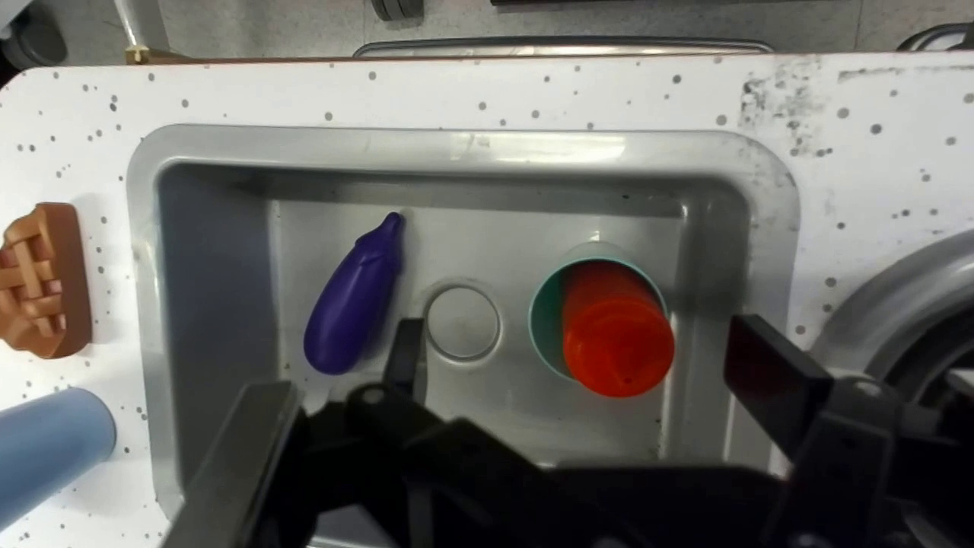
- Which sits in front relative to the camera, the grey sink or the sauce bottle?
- the sauce bottle
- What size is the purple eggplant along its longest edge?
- 8.8 cm
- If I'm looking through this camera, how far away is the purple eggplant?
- 27.8 cm
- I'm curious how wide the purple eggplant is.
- 3.3 cm
